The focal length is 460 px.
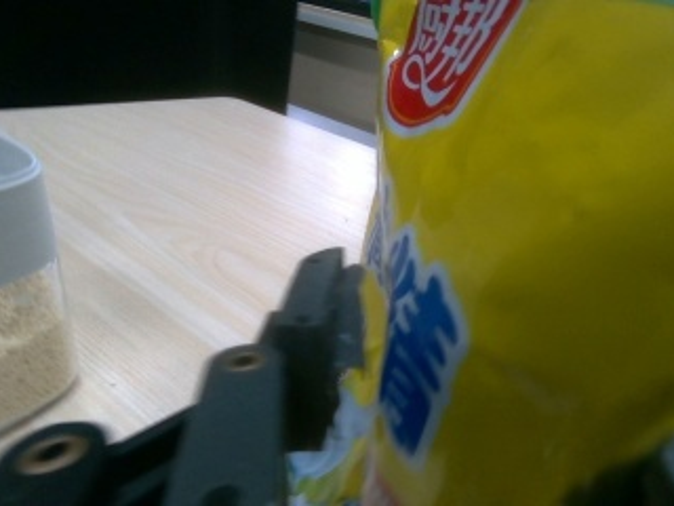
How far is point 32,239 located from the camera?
6.55 inches

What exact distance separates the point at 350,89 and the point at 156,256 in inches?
58.32

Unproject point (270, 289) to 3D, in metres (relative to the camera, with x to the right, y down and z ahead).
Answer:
(-0.042, 0.024, 0.302)

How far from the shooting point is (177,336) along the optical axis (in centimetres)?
25.5

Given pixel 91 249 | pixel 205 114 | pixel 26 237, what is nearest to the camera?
pixel 26 237

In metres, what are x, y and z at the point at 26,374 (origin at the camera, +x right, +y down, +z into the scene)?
(-0.121, 0.047, 0.188)

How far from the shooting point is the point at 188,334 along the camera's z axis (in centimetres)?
25.8

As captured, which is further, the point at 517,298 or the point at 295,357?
the point at 295,357

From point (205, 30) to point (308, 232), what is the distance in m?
0.896

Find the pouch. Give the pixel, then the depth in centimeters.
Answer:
(605, 254), 4.3 centimeters

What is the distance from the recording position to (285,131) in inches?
24.14

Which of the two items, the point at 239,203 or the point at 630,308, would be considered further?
the point at 239,203

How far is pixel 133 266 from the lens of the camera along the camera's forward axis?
30.7 centimetres

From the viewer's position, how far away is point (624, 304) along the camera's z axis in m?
0.043

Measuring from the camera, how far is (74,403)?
210 mm

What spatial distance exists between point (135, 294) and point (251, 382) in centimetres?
23.7

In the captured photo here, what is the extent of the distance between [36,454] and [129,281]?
0.244 meters

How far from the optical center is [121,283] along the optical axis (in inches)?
11.40
